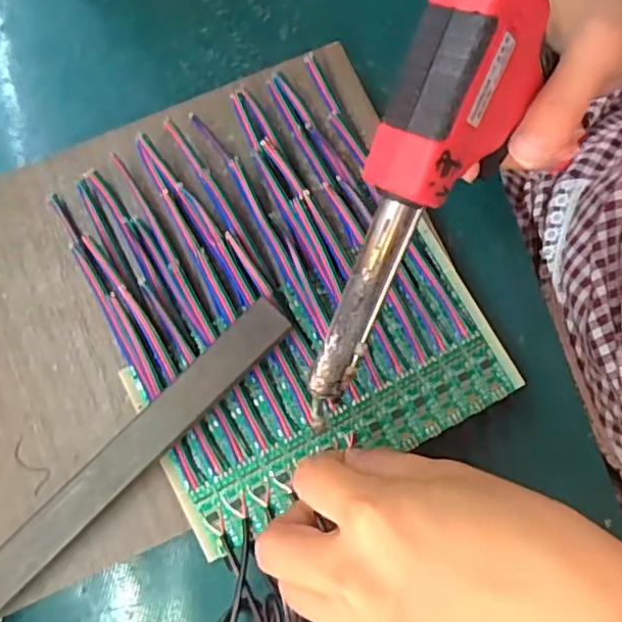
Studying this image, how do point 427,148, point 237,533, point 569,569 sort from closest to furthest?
1. point 569,569
2. point 427,148
3. point 237,533

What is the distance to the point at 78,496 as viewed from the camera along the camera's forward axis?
0.272 m

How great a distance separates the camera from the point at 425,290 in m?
0.307

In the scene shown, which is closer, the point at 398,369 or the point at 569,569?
the point at 569,569

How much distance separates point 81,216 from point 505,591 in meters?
0.255

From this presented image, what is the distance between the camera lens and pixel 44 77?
0.373 m

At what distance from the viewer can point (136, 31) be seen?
0.384 m

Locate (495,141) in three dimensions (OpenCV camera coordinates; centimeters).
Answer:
(7.5, -6.9, 25.6)

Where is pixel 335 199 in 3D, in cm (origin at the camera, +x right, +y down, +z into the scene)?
(1.2, -5.4, 30.6)

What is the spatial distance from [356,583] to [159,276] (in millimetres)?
173

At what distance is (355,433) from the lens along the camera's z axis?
0.294 m

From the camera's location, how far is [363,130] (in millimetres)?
328

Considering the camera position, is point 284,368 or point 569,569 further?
point 284,368

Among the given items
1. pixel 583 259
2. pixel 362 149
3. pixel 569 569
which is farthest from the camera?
pixel 583 259

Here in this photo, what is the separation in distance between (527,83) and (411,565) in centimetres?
18.8

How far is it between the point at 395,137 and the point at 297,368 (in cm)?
12.1

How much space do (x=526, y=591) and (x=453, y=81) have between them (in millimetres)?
168

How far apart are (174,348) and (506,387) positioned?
0.158 metres

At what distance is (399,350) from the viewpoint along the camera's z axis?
0.302 meters

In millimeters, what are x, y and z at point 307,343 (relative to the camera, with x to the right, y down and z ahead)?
(-1, 16, 300)

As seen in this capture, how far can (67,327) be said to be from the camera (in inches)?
12.16

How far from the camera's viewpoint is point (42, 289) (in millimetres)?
313

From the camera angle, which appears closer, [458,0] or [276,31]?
[458,0]
